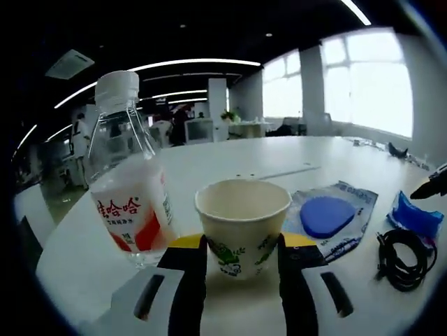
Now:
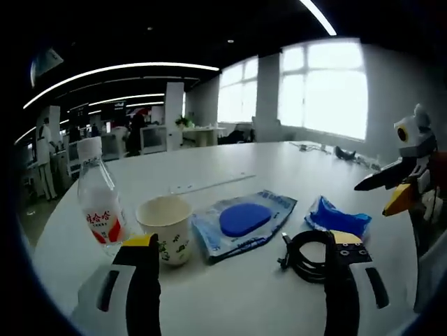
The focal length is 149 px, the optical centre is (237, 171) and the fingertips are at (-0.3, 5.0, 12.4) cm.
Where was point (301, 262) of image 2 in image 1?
[395, 266]
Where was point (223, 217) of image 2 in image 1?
[303, 212]
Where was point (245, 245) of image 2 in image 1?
[338, 249]
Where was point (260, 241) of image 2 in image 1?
[353, 242]
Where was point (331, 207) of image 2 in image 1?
[409, 203]
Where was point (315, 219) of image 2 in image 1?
[396, 216]
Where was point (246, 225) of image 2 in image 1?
[334, 223]
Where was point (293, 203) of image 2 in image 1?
[374, 197]
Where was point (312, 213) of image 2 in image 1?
[394, 210]
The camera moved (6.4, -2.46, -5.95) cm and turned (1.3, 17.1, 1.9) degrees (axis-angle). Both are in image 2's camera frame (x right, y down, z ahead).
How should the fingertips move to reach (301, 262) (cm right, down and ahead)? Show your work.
Match in image 1: (395, 266)
Lens distortion: too large to triangulate
Depth by eye: about 16.4 cm
Right of the camera: about 8.8 cm
Down from the camera: about 12.5 cm
From the fingertips = (right, down, depth) - fingertips = (8.8, 12.5, 16.4) - (-0.3, 5.0, 12.4) = (9.1, 7.5, 4.0) cm
Between the fingers? no
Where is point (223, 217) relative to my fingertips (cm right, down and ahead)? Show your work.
Match in image 1: (303, 212)
Lens distortion: too large to triangulate
Depth by eye: about 26.7 cm
Right of the camera: about -2.7 cm
Down from the camera: about 8.5 cm
From the fingertips = (right, down, depth) - fingertips = (-2.7, 8.5, 26.7) - (-0.3, 5.0, 12.4) = (-2.4, 3.5, 14.3) cm
Between the fingers? no
